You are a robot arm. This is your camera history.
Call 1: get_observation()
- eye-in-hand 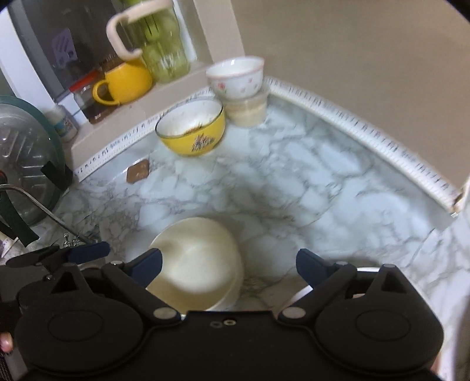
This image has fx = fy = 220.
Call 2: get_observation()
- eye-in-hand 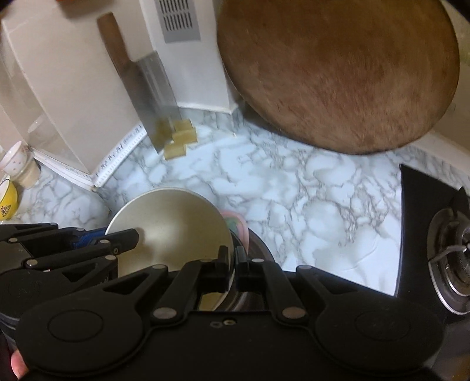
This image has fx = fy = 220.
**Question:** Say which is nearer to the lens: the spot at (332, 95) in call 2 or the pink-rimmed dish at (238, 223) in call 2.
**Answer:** the pink-rimmed dish at (238, 223) in call 2

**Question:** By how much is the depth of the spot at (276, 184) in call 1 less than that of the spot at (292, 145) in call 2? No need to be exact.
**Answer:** 7 cm

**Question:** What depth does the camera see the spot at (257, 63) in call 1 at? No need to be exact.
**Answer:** 35 cm

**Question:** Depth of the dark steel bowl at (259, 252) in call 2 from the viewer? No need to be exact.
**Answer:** 23 cm

